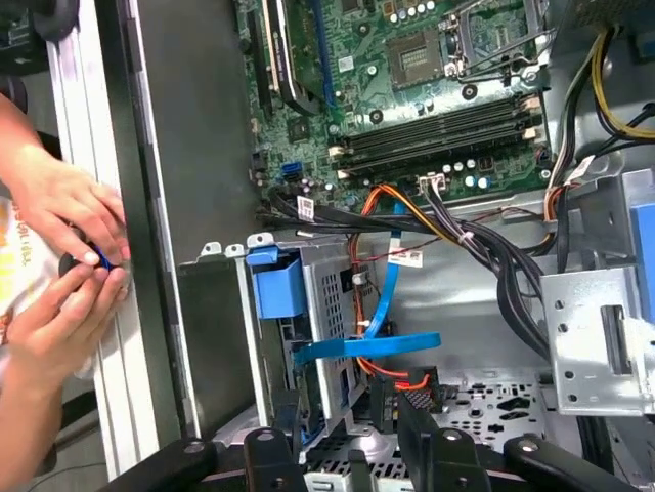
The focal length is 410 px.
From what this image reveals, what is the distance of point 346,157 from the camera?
1.136 ft

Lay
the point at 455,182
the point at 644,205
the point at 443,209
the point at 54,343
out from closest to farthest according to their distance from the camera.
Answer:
the point at 644,205 → the point at 443,209 → the point at 455,182 → the point at 54,343

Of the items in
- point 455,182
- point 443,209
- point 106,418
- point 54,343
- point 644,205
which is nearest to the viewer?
point 644,205

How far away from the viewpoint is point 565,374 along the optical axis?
0.562ft

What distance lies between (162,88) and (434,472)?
26.2cm

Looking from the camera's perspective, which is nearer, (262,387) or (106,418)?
(262,387)

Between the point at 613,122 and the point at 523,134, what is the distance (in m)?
0.052

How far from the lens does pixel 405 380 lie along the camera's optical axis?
8.58 inches

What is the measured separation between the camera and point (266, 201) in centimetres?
37.5

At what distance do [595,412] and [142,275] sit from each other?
23.8cm

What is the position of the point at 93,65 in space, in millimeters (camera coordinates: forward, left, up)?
(484, 279, 223)

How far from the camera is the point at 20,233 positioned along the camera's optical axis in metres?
0.611

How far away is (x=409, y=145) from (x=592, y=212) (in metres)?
0.152

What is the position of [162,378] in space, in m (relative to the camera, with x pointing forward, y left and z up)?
(0.239, 0.096, -0.076)

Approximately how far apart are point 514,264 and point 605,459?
0.105m

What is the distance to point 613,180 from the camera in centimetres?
16.7

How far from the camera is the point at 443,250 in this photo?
344 millimetres

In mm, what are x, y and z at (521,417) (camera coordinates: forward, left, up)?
(262, -128, -109)

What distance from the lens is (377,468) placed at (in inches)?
8.69

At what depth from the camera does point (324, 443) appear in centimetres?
25.6

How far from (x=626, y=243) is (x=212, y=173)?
10.38 inches

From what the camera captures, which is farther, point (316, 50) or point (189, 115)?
point (316, 50)

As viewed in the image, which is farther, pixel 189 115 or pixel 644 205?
pixel 189 115
